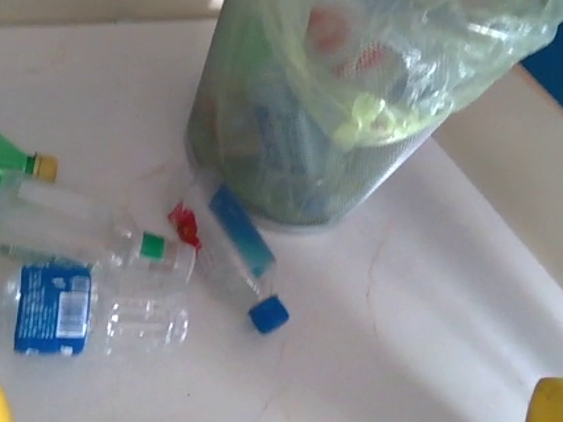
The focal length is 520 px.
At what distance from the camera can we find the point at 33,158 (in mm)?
419

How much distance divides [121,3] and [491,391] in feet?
2.037

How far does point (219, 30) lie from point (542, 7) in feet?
0.853

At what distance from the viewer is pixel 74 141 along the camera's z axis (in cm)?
50.1

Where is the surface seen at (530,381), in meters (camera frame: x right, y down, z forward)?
(0.268, 0.184, 0.566)

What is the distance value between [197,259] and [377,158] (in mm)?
186

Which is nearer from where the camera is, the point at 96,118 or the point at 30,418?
the point at 30,418

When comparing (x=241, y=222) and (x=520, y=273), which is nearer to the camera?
(x=241, y=222)

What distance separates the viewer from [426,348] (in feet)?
1.747

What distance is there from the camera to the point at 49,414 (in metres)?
0.354

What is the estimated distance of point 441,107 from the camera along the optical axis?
39.8cm

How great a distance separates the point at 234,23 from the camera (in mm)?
425

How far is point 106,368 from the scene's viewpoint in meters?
0.389

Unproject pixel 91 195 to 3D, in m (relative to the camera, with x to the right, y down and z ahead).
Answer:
(-0.176, -0.014, 0.473)

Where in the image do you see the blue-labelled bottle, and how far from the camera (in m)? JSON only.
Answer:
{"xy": [54, 310], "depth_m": 0.339}

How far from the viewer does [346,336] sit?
49.9 centimetres

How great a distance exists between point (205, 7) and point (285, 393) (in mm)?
542

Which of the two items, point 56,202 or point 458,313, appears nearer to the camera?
point 56,202
